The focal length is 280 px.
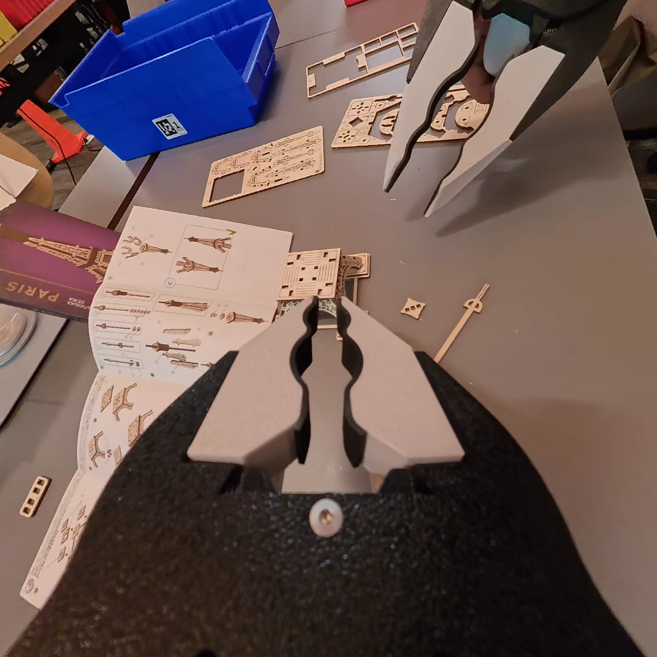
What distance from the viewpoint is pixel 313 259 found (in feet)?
0.731

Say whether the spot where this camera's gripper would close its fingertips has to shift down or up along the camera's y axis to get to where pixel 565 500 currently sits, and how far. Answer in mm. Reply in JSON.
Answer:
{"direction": "down", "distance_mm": 108}

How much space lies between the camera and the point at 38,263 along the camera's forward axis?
24.2 cm

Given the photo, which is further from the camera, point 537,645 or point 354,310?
point 354,310

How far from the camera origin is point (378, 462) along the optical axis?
7.0cm

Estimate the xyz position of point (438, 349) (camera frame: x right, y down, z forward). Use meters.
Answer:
(0.081, 0.015, 0.203)

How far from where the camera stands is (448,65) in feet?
0.553

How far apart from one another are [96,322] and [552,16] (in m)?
0.373

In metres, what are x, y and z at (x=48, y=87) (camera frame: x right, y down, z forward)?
(-2.565, -2.205, 2.521)

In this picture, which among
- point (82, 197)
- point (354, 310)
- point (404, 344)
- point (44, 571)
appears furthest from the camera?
point (82, 197)

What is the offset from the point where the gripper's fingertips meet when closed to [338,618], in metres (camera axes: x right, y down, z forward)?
(0.001, 0.056, -0.113)

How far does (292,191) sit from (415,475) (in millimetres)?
331

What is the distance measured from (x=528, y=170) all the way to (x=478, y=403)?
0.266m

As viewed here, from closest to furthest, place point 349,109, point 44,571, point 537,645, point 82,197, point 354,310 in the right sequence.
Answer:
point 537,645 < point 354,310 < point 44,571 < point 349,109 < point 82,197

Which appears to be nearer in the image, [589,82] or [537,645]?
[537,645]

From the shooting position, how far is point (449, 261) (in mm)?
229

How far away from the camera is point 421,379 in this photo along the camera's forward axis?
0.280 feet

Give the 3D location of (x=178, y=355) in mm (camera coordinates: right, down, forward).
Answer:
(-128, 23, 236)

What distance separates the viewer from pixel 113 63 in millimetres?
477

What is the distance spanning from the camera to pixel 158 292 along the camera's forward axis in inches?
10.02

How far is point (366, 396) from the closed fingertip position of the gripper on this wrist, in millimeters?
81

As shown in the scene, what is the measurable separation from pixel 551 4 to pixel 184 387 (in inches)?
13.28

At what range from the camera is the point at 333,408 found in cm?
20.6

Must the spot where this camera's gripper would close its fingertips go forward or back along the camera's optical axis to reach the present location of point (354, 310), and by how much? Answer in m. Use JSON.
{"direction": "back", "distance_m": 0.032}

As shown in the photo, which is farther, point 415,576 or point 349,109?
point 349,109

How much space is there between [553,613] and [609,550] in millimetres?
162

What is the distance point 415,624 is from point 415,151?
1.153 ft
